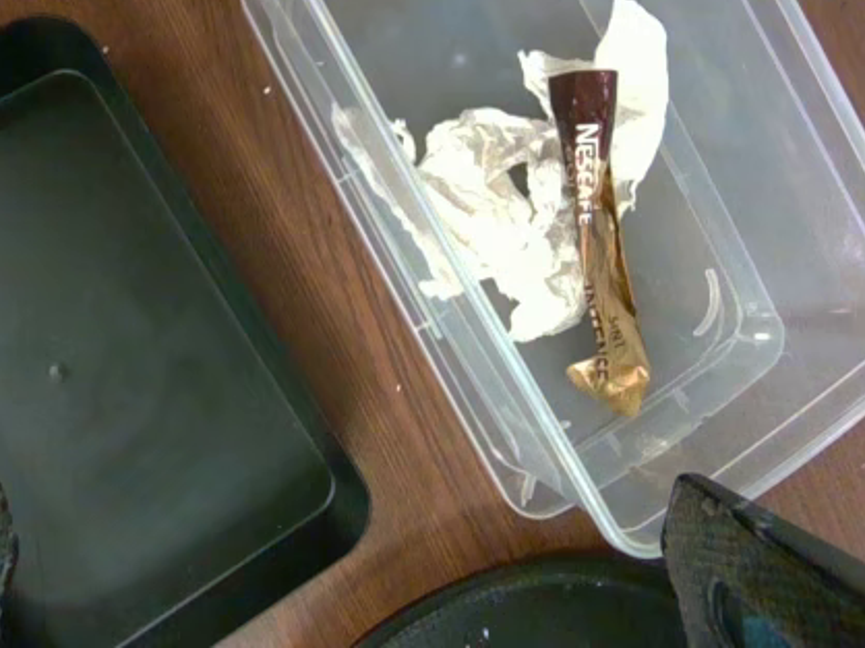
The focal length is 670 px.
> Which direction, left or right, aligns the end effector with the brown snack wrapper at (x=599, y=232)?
Right for the brown snack wrapper at (x=599, y=232).
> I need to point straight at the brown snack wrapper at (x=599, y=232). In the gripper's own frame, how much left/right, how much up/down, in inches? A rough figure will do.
You'd move 5 inches to the right and 2 inches down.
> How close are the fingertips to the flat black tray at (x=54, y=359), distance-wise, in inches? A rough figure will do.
It's 10 inches.
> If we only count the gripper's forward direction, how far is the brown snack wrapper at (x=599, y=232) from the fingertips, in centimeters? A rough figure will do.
About 24 centimeters, forward only.
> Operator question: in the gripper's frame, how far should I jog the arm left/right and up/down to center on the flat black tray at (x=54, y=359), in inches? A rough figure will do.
To center the flat black tray at (x=54, y=359) on the tool axis, the gripper moves 5 inches to the left and 4 inches down.
